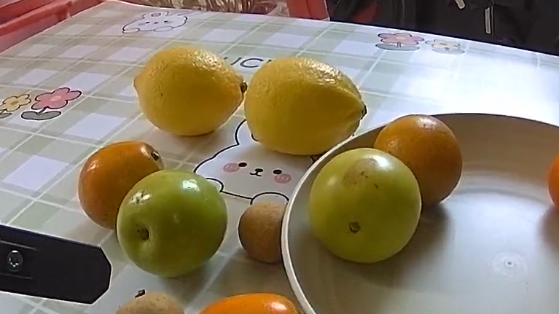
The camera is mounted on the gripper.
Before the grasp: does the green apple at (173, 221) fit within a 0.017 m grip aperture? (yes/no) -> No
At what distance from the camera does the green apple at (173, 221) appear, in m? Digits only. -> 0.211
